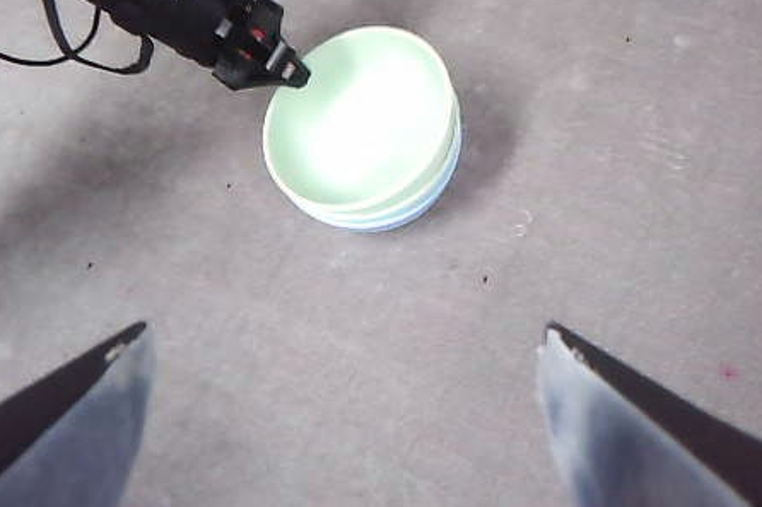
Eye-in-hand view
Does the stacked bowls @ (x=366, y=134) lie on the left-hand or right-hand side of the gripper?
right

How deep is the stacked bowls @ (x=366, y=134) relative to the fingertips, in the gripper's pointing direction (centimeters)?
~42.8 cm

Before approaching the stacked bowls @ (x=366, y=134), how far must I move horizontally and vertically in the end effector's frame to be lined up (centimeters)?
1.4 cm right; 9.1 cm down

